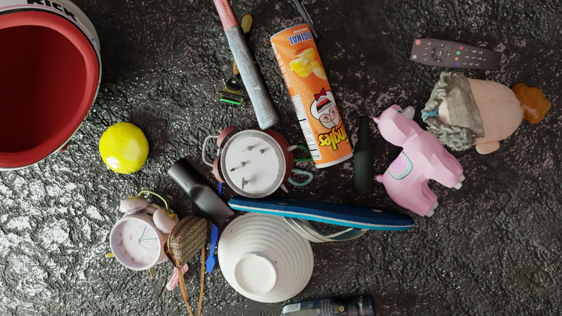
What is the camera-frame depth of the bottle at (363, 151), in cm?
63.8
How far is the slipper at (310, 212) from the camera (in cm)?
63.4
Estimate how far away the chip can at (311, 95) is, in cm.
62.1
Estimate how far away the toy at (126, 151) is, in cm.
71.9
